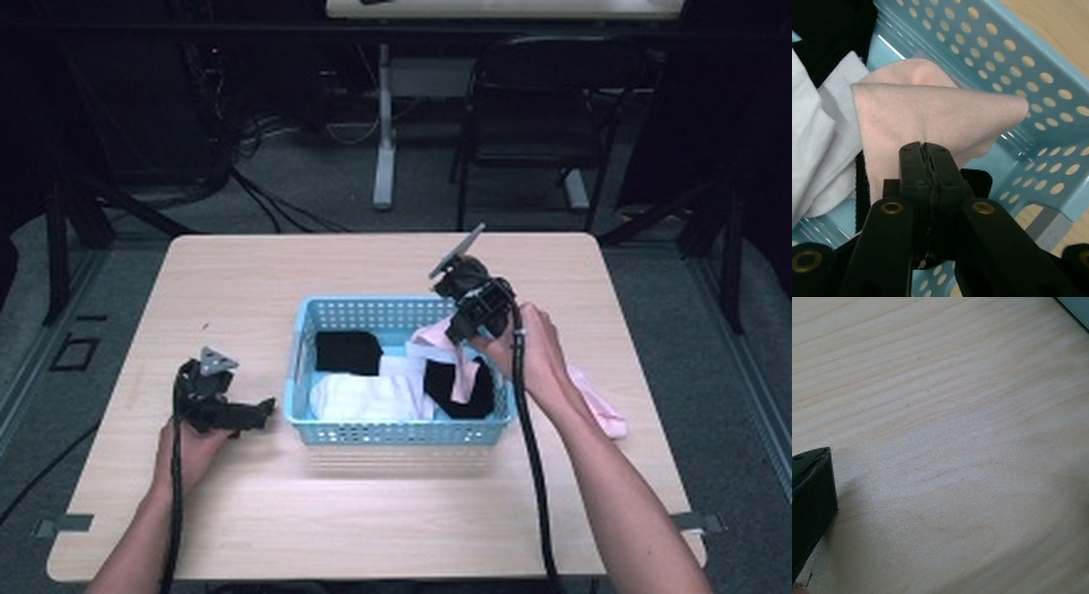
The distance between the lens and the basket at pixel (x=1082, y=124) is 18.6cm.
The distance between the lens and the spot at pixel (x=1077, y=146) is 18.9cm.
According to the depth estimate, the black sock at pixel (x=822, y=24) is 21.4cm from the camera.
